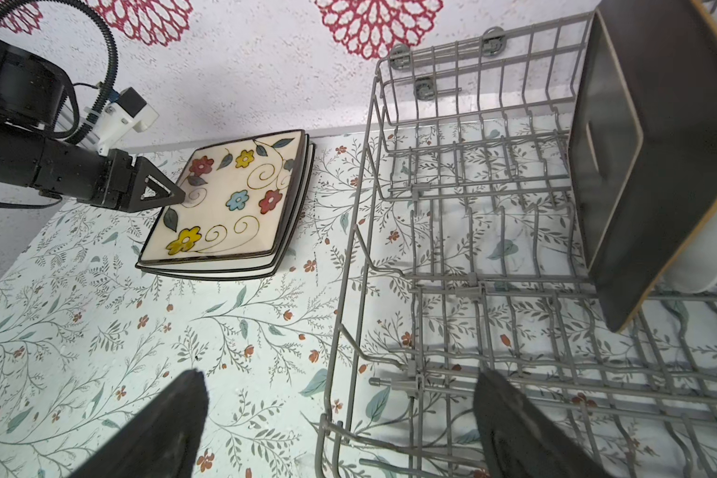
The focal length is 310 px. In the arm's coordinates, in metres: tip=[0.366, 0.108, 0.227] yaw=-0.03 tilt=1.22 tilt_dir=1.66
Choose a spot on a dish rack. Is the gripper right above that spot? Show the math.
Dish rack: pixel (669, 397)
Where the gripper would land: (421, 461)
Offset right in the picture ≈ 0.177 m
Offset up in the picture ≈ 0.027 m
Picture right, in the arm's axes = (cos(yaw), sin(yaw)) = (cos(-0.03), sin(-0.03)) = (1.000, -0.030)
Picture up, in the arm's axes = (-sin(yaw), cos(yaw)) = (0.030, 1.000)
Move = offset right * picture right + offset up * picture up = 0.177 * (1.000, -0.030) + 0.027 * (0.030, 1.000) = (0.178, 0.022) m
Target = tip + move = (0.366, 0.108) + (0.178, 0.022) = (0.544, 0.130) m
Distance to move = sqrt(0.178^2 + 0.022^2) = 0.179 m
Lined up (within 0.02 m)? 0.179 >= 0.02, so no
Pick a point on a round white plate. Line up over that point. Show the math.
Round white plate: pixel (700, 267)
Where the gripper would land: (421, 461)
Offset right in the picture ≈ 0.190 m
Offset up in the picture ≈ 0.075 m
Picture right, in the arm's axes = (cos(yaw), sin(yaw)) = (cos(-0.03), sin(-0.03)) = (1.000, -0.030)
Picture up, in the arm's axes = (-sin(yaw), cos(yaw)) = (0.030, 1.000)
Move = offset right * picture right + offset up * picture up = 0.190 * (1.000, -0.030) + 0.075 * (0.030, 1.000) = (0.192, 0.069) m
Target = tip + move = (0.366, 0.108) + (0.192, 0.069) = (0.558, 0.177) m
Distance to move = sqrt(0.192^2 + 0.069^2) = 0.204 m
Already lined up (within 0.02 m)? 0.204 >= 0.02, so no
